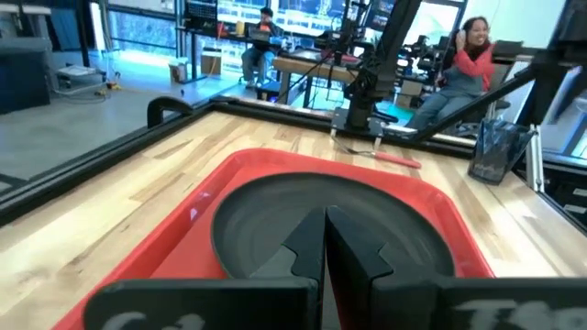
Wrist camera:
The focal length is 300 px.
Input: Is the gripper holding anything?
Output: No, the gripper's fingers look closed with nothing held between them.
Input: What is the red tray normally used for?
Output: It is normally used for holding or carrying things.
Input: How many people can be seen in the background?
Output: Two people
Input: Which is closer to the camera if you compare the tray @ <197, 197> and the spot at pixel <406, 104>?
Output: The tray @ <197, 197>.
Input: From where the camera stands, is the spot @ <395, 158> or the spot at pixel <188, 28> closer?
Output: The spot @ <395, 158>.
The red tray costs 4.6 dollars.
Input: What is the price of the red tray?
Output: 4.6 dollars
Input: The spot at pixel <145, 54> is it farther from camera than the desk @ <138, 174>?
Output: Yes.
